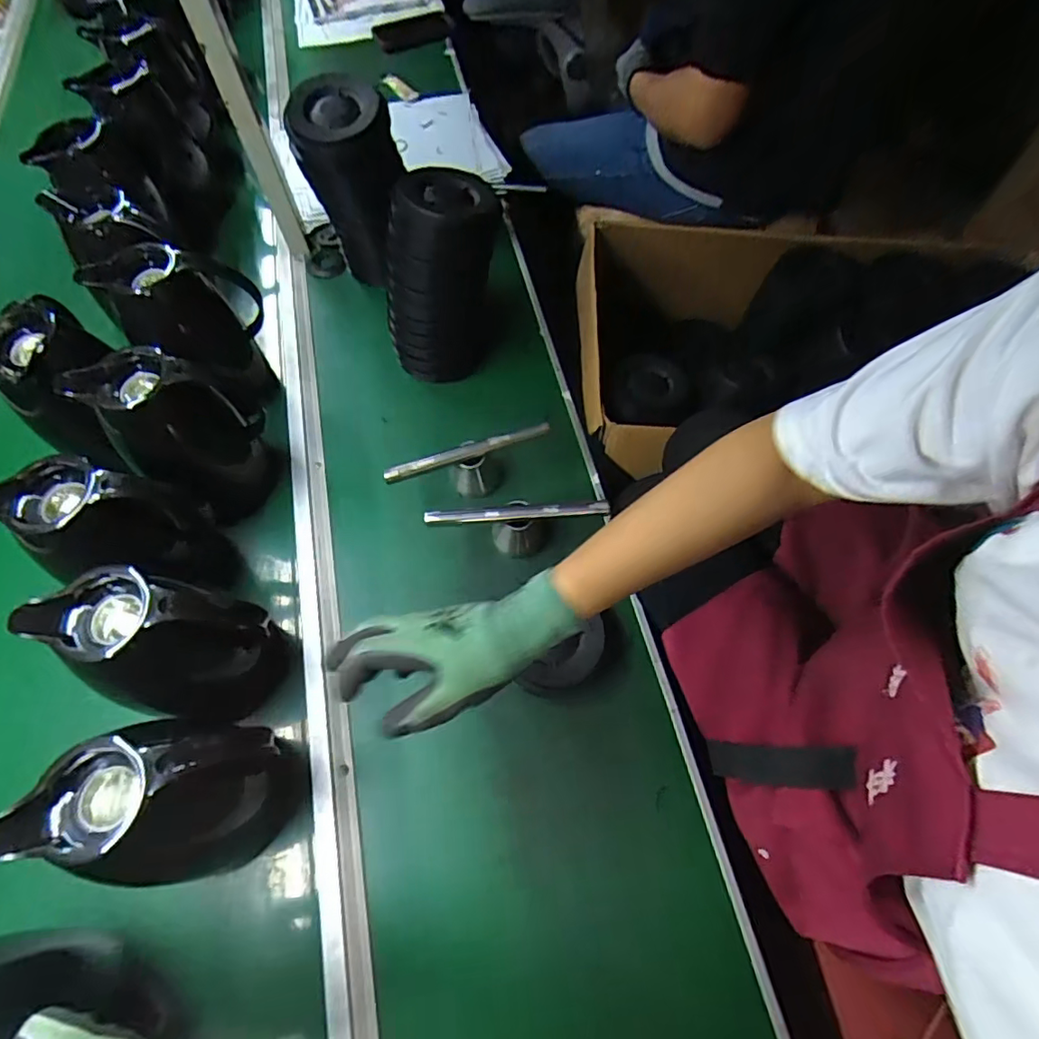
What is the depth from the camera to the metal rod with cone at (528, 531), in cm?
63.8
